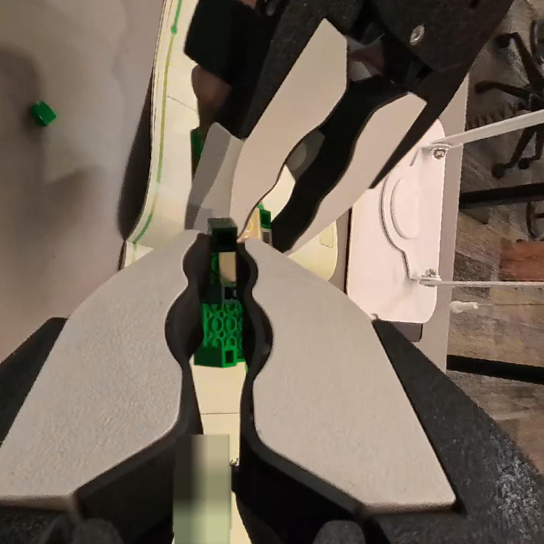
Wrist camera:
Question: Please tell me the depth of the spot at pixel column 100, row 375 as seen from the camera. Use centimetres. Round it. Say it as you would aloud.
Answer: Eight centimetres.

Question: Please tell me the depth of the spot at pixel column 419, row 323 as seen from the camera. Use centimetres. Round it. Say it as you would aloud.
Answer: Fifty-three centimetres.

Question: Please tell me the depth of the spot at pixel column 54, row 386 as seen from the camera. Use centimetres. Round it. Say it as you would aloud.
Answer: Eight centimetres.

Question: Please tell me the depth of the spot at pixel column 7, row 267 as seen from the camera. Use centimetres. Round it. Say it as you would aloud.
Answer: Twenty-three centimetres.

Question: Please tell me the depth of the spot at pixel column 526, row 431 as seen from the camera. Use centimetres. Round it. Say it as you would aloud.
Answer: Two hundred eighty centimetres.

